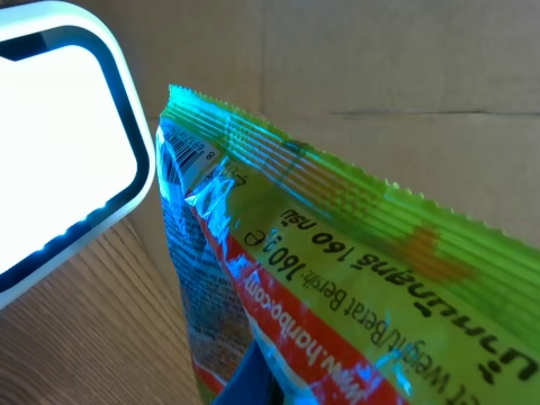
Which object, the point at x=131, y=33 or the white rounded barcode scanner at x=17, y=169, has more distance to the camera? The point at x=131, y=33
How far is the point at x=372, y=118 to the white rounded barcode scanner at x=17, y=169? Approx. 17.4 centimetres
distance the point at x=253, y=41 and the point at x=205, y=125 Approx. 9.7 centimetres
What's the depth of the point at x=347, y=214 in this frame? Approx. 8.2 centimetres
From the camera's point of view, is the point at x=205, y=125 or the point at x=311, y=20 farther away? The point at x=311, y=20
